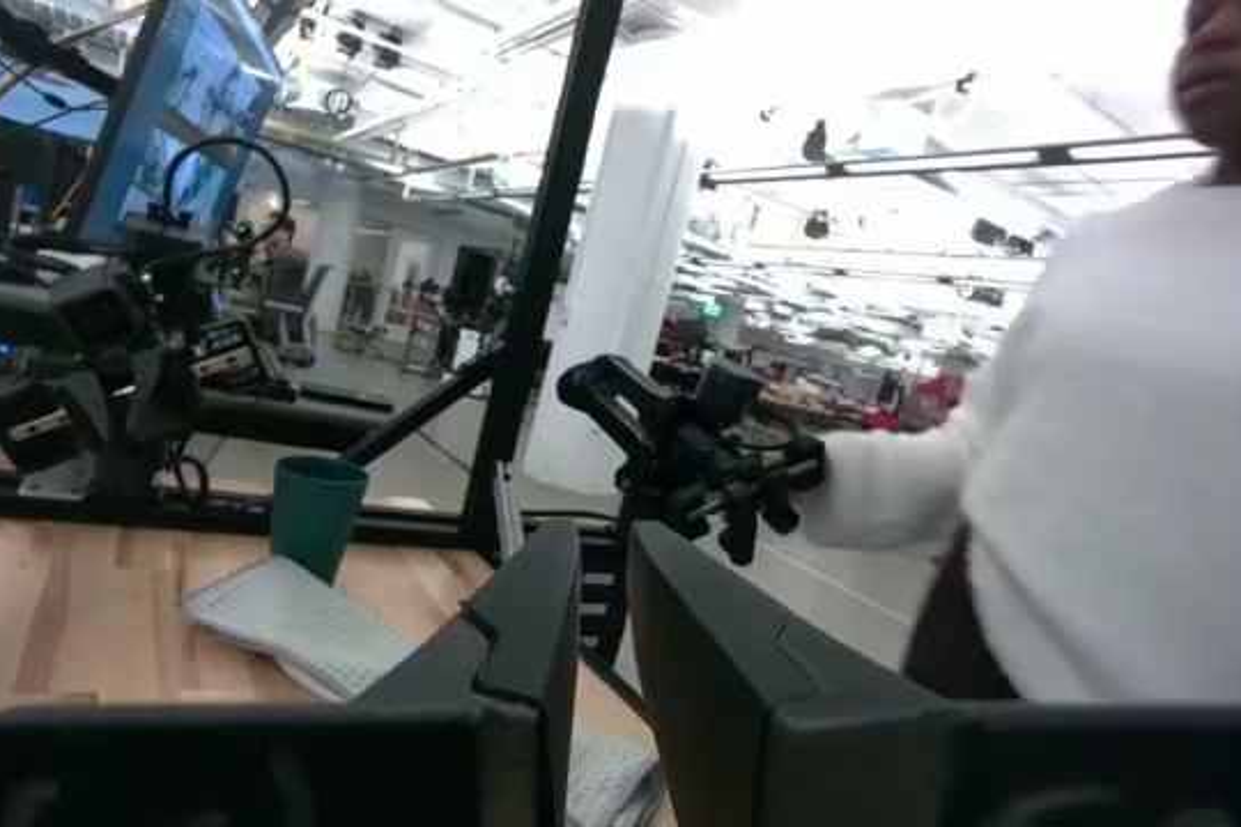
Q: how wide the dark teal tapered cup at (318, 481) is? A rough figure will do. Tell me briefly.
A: Looks like 7 cm.
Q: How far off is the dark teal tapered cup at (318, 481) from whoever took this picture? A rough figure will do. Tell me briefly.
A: It's about 62 cm away.
